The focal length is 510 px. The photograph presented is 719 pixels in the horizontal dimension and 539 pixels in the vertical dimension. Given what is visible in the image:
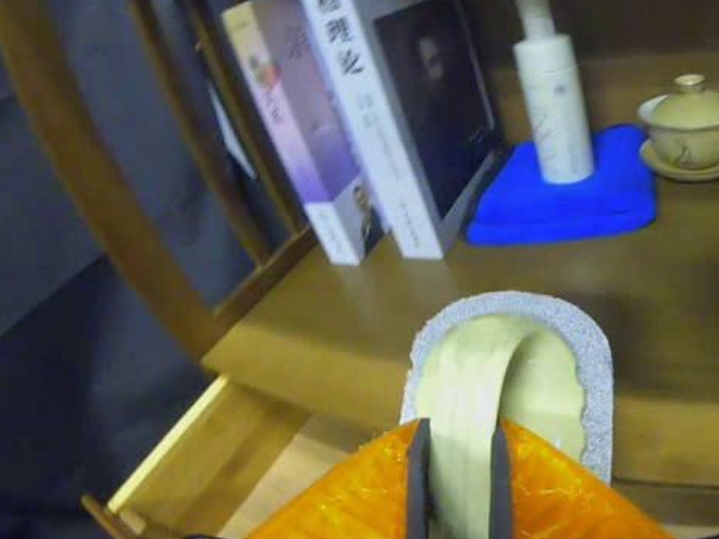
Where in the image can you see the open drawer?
(195,461)

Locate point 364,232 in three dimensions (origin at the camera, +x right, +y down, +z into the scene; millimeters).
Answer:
(3, -34, 408)

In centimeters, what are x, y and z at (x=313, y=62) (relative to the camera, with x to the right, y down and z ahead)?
(-4.0, -17.1, 34.2)

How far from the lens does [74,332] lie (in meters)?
0.801

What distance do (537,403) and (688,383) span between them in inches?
4.53

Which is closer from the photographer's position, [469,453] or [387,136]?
[469,453]

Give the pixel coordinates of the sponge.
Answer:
[507,383]

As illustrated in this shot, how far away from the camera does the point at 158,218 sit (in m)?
0.856

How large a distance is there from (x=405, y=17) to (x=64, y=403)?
0.915 m

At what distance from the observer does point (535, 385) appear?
0.480ft

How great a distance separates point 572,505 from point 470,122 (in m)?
0.370

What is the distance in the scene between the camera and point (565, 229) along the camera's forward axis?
328 millimetres

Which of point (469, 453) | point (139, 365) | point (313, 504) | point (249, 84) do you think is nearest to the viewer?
point (313, 504)

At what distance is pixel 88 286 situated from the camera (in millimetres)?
808

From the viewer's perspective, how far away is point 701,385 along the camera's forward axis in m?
0.195

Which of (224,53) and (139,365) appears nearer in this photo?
(224,53)

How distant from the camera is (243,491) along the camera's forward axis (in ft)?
1.265

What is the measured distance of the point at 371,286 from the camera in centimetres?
37.6

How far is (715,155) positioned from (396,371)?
11.30 inches
